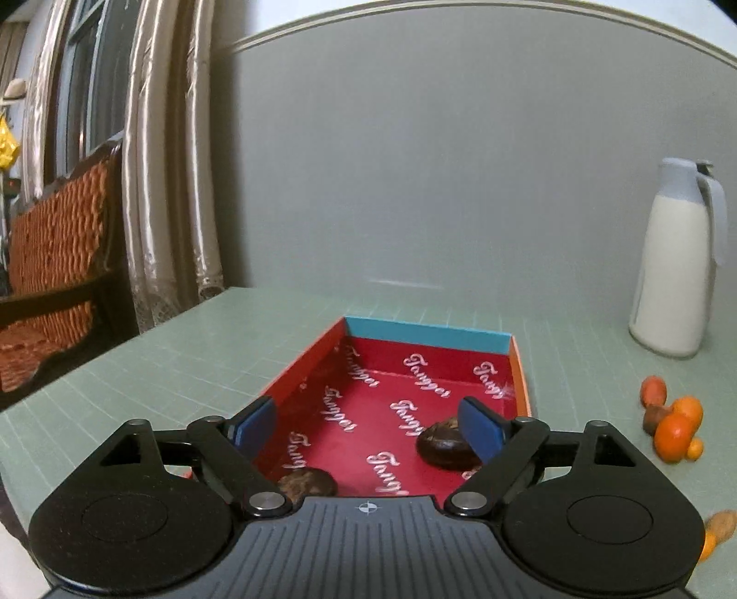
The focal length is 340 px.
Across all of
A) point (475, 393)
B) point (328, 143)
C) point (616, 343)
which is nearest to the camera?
point (475, 393)

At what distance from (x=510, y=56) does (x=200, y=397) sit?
0.63 metres

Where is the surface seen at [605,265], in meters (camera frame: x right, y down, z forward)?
(0.374, -0.083, 0.444)

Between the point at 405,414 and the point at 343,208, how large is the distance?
1.342 ft

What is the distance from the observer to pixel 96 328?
2.062ft

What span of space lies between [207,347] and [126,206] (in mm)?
413

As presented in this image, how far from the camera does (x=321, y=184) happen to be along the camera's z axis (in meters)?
0.58

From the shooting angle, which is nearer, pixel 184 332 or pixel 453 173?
pixel 184 332

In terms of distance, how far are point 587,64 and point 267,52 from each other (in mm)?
591

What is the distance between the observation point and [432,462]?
0.716ft

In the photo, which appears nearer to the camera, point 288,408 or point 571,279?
point 288,408

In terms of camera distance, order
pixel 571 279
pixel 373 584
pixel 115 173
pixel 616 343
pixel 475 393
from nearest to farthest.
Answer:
pixel 373 584 < pixel 475 393 < pixel 616 343 < pixel 571 279 < pixel 115 173

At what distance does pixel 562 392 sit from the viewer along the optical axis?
0.30m

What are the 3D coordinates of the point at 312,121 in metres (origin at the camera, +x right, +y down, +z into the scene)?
(-0.100, -0.354, 0.544)

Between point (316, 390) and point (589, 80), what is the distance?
0.58m

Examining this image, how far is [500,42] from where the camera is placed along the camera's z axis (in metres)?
0.39

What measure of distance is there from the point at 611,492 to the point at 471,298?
51.2 cm

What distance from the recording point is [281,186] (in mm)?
610

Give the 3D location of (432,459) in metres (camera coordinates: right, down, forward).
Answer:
(0.044, 0.094, 0.216)

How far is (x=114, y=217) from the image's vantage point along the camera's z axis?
0.62 m

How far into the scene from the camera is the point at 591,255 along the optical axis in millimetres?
450

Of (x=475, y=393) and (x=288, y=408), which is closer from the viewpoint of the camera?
(x=288, y=408)

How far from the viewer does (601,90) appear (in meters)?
0.35
